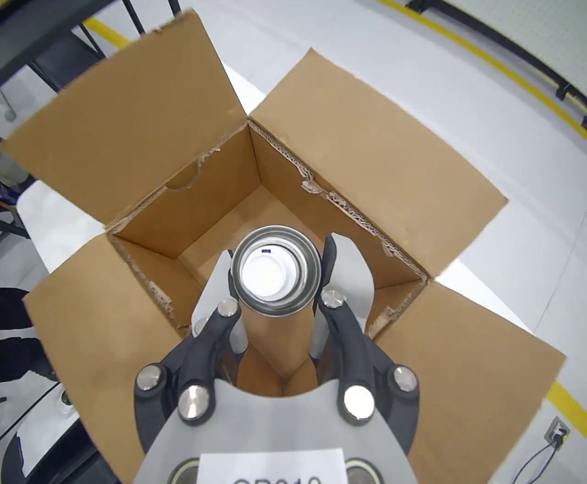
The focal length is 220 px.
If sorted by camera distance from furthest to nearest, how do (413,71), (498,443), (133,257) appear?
1. (413,71)
2. (133,257)
3. (498,443)

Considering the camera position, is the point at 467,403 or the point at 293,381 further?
the point at 293,381

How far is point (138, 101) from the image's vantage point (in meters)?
0.22

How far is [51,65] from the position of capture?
3.302 ft

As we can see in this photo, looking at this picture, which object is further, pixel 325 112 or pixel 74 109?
pixel 325 112

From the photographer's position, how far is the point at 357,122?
0.26 m

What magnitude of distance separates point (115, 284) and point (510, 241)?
1.58m

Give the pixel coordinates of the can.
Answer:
(275, 270)

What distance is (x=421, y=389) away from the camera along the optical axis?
0.18 metres

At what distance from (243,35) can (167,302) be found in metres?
1.94

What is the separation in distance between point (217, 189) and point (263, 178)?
3.72 inches

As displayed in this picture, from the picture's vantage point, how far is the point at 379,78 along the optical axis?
1314 millimetres

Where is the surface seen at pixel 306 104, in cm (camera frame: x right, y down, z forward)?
(3.1, -17.9, 27.1)

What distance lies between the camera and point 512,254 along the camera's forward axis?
1026mm

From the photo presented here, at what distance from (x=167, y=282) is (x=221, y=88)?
9.92 inches

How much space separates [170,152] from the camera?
26.0 cm

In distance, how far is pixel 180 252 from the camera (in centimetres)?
40.1

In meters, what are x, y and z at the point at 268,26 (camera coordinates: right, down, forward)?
(-0.084, -1.562, 1.449)

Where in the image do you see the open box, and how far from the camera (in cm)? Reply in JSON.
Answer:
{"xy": [367, 151], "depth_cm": 25.2}
